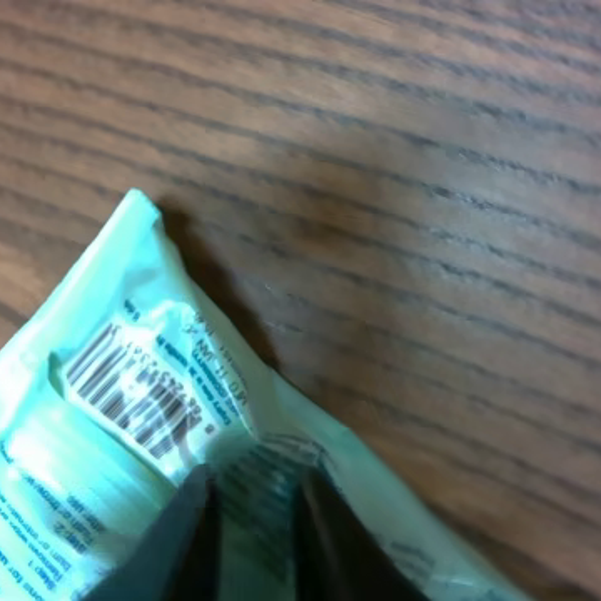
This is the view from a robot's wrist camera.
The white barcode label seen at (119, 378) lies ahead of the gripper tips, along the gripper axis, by 10 millimeters.
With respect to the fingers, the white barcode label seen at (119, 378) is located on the left.
